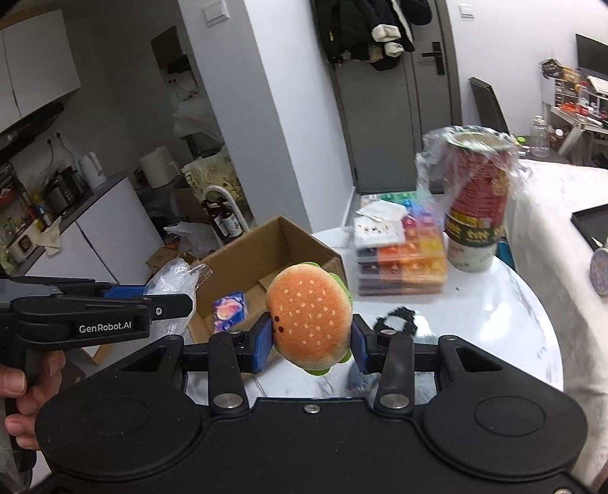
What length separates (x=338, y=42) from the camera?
1.237 m

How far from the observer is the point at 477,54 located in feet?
3.834

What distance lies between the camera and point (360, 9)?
3.394 ft

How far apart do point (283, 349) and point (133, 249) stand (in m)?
1.855

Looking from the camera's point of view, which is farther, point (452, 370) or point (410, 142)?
point (410, 142)

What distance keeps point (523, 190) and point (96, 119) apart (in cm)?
250.4

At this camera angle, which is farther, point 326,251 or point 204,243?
point 204,243

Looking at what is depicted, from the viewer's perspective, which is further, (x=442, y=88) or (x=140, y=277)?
(x=140, y=277)

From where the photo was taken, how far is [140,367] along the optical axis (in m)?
0.072

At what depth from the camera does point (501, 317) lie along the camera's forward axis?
12.75 inches

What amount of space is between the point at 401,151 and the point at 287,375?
1777mm

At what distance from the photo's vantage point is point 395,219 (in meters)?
0.433

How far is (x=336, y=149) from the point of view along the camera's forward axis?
164.2 cm

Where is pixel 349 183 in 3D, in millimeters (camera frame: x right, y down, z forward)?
(258, -470, 1928)

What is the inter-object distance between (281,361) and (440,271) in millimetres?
253

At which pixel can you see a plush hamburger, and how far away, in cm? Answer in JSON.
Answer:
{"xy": [309, 317], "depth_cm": 13.1}

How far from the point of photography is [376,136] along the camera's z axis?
176.1cm

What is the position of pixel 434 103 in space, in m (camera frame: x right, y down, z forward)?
(0.761, -0.920, 1.483)
